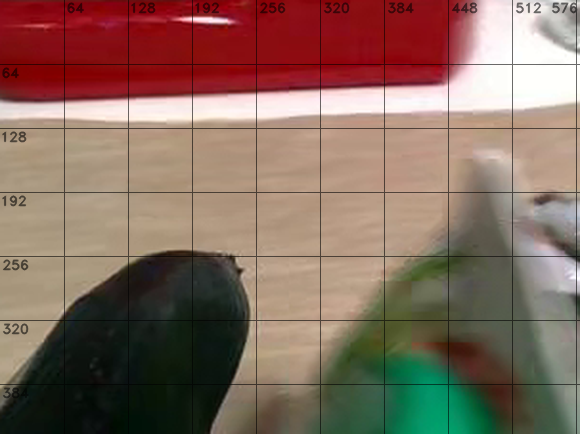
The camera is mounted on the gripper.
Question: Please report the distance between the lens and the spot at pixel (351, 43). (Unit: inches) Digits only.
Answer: 13.6

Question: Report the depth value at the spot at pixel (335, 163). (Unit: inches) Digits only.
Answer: 12.0

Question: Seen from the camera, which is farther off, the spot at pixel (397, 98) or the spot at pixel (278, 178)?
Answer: spot at pixel (397, 98)

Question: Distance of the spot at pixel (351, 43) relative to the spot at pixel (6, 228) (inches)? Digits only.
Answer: 6.4

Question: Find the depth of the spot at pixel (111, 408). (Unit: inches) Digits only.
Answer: 2.7

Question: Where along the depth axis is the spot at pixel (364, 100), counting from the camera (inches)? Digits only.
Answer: 13.8

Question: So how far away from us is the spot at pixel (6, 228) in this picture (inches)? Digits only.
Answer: 10.3

